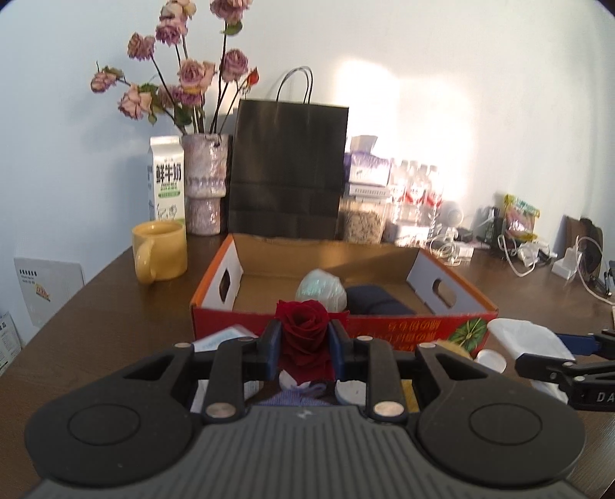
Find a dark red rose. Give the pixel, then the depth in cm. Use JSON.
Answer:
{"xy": [306, 330], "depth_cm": 14.1}

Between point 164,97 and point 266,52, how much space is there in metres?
0.28

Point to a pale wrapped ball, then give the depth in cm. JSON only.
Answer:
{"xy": [321, 290], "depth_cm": 33.8}

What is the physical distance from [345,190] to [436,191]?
30.4 cm

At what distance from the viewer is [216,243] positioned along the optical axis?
1.993 feet

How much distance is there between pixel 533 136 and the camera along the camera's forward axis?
2.410 ft

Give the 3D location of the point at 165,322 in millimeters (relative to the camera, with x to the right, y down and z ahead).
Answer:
(-173, 82, 321)

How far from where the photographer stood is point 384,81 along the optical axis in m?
0.65

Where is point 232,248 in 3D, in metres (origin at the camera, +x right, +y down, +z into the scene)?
(-0.108, -0.011, 0.422)

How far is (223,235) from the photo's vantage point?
664 mm

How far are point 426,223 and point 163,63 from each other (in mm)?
859

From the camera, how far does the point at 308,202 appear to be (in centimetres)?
64.5

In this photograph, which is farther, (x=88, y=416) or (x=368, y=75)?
(x=368, y=75)

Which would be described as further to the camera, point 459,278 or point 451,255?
point 451,255

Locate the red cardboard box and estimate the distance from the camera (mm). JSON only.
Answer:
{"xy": [415, 326], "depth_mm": 257}

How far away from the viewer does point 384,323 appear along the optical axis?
25.3cm

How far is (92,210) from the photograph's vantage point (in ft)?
2.27

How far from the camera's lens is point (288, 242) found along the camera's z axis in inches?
17.87

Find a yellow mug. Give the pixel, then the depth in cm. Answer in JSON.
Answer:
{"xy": [160, 251], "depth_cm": 39.8}

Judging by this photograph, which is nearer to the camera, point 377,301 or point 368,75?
point 377,301

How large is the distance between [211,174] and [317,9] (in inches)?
21.46
